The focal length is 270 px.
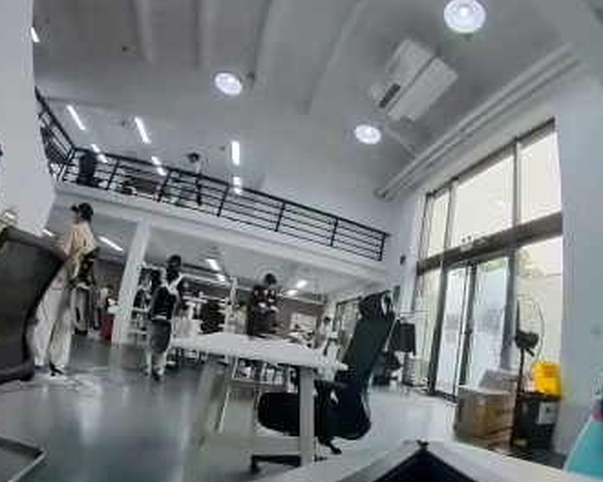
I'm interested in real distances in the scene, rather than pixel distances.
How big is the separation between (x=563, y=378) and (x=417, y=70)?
4701 mm

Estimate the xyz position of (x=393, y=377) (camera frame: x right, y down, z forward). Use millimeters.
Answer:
(1595, 2533, 4531)

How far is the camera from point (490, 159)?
3983mm

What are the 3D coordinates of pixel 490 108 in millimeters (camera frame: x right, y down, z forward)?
(2608, -2223, 3510)

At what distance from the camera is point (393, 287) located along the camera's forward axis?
17.726 ft

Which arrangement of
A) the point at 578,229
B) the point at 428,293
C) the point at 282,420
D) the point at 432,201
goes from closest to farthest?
the point at 282,420 < the point at 578,229 < the point at 428,293 < the point at 432,201

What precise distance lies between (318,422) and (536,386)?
2.30 metres

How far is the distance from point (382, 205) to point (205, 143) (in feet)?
15.12

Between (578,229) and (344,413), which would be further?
(578,229)

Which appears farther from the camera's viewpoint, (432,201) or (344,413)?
(432,201)

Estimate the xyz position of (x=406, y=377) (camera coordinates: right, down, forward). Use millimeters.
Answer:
(1779, 2457, 4324)

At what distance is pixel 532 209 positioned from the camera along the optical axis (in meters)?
2.82

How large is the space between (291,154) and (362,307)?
5.58 meters

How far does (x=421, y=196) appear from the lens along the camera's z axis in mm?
5623

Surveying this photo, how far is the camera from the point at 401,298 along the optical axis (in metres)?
5.01

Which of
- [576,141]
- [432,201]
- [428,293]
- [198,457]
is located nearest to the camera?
[198,457]

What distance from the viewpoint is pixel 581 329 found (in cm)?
148.4

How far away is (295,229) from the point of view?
6035 mm

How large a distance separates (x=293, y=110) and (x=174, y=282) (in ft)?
15.85

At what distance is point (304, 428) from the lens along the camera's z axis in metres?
0.86

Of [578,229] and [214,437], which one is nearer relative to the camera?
[214,437]

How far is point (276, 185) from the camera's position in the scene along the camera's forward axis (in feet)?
21.17

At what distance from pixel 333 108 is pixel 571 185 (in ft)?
16.30
